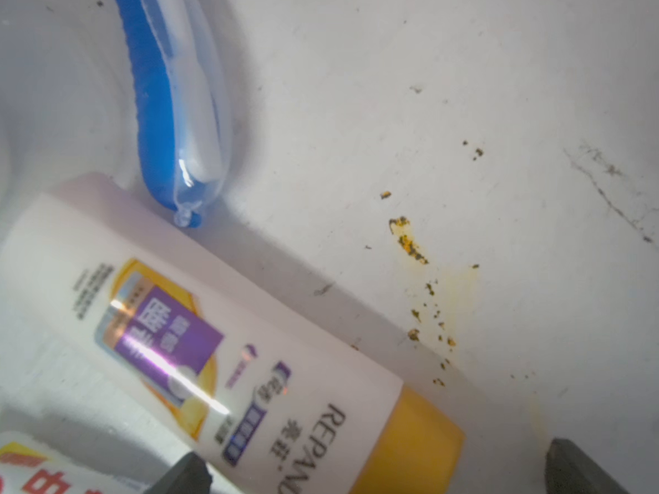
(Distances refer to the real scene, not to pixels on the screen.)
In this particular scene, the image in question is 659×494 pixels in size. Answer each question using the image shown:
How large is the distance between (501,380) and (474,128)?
6.4 cm

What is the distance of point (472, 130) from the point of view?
100mm

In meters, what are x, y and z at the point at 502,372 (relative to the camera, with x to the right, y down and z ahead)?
(0.046, 0.031, 0.095)

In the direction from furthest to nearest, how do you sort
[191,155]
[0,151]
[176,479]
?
[0,151], [191,155], [176,479]

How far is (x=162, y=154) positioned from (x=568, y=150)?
0.357ft

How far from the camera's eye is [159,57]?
106mm

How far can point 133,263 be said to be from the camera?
0.091 metres

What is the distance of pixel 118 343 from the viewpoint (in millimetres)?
87

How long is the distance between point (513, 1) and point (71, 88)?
0.447ft

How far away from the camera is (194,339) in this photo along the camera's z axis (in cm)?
8.6

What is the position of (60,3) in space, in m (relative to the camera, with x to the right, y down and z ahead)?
(-0.087, -0.073, 0.129)

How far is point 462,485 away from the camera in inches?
3.74

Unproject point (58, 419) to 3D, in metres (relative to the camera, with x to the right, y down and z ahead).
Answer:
(-0.084, 0.050, 0.120)

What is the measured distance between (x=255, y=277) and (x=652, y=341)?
10.6 centimetres

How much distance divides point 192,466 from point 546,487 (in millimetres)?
84

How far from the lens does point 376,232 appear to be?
0.340 ft

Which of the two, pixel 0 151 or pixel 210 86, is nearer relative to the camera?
pixel 210 86

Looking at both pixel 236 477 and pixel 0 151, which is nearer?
pixel 236 477

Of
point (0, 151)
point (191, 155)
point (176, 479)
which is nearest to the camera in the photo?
point (176, 479)

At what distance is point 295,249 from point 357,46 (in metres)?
0.058

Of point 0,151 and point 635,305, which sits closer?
point 635,305

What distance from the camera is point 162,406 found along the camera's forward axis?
8.6cm

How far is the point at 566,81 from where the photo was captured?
0.097 m
